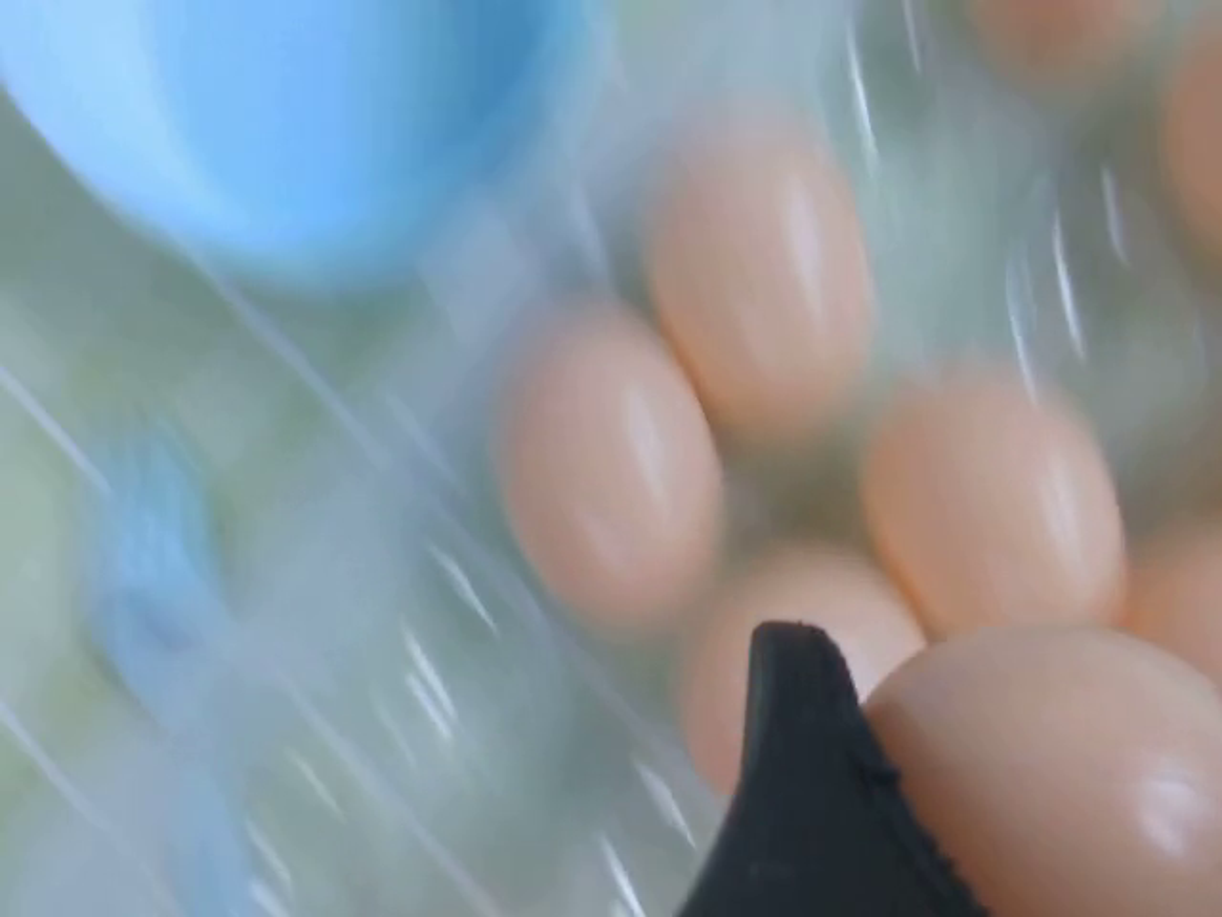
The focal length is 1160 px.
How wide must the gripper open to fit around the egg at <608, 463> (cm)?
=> 4.5 cm
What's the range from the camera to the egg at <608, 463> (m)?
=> 0.222 m
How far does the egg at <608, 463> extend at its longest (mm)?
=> 64 mm
